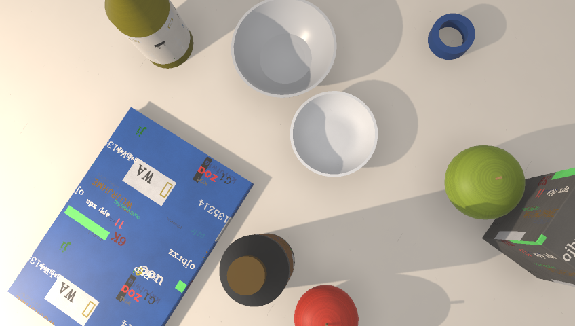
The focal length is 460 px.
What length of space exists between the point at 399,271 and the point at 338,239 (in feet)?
0.242

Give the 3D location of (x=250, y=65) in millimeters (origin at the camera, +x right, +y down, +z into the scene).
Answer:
(-42, -112, 525)

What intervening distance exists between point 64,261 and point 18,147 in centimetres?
15.1

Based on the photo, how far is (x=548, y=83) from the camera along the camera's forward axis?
515mm

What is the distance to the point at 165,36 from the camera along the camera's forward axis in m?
0.474

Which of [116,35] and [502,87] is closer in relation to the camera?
[502,87]

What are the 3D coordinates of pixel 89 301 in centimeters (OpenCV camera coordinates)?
(-21.6, 15.1, 50.0)

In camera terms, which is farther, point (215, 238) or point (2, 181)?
point (2, 181)

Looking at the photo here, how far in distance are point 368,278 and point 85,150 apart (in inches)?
14.06

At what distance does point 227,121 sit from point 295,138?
0.283ft

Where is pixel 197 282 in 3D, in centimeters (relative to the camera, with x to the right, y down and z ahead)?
(-10.0, 13.3, 50.9)

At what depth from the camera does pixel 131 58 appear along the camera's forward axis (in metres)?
0.551

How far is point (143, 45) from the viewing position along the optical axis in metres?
0.479

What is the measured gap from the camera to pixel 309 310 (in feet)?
1.457

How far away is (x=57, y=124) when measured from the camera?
0.546 meters

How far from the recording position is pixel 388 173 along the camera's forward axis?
1.681ft

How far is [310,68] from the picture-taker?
1.738 ft

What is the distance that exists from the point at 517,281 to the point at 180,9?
1.619 feet

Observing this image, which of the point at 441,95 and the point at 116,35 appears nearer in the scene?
the point at 441,95

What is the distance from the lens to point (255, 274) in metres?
0.358

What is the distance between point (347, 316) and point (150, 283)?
0.215 metres
